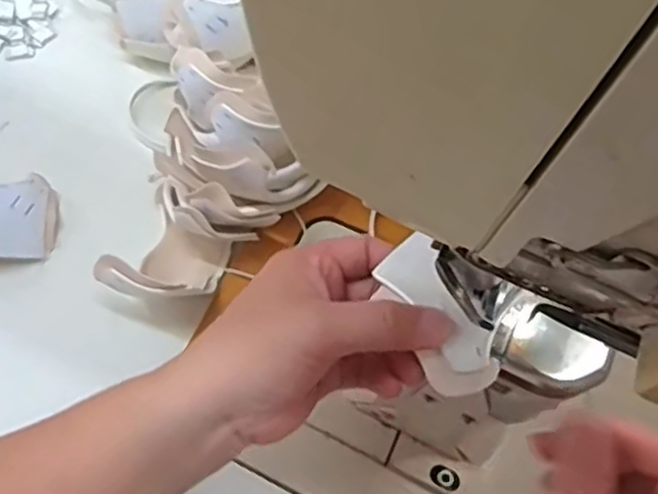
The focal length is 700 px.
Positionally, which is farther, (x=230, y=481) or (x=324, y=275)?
(x=230, y=481)

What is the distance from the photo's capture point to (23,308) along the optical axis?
0.49m

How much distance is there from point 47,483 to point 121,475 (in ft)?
0.10

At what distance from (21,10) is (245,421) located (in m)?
0.49

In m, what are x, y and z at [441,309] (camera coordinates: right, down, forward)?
(0.047, 0.026, 0.308)

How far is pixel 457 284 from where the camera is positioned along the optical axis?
0.935ft

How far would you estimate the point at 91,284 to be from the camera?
499mm

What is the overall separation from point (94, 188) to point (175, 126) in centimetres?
8.0

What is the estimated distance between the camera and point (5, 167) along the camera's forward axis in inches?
20.47

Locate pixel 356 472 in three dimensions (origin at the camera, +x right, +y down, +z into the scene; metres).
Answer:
(0.015, 0.139, 0.446)

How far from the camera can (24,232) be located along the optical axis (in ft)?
1.56

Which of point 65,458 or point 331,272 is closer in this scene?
point 65,458

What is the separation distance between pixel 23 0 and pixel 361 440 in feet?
1.59

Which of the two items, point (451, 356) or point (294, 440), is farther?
point (294, 440)

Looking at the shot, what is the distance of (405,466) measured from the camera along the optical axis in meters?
0.45

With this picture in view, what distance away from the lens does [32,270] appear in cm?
48.8

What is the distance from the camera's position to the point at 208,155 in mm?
440

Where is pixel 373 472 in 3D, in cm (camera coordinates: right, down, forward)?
(2.6, 13.9, 44.6)

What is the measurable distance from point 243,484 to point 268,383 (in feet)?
0.58

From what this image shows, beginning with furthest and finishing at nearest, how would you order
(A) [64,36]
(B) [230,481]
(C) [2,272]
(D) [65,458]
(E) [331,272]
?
(A) [64,36] > (C) [2,272] > (B) [230,481] > (E) [331,272] > (D) [65,458]

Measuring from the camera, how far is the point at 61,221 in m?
0.50

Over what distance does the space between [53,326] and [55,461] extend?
23.3 cm

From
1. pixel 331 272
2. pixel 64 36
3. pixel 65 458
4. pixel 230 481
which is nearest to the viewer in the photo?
pixel 65 458
